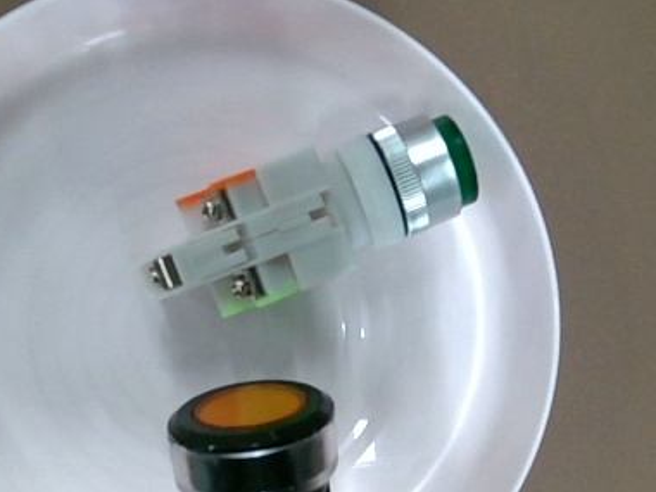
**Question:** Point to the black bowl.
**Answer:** no black bowl visible

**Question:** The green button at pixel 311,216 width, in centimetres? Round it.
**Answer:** 3

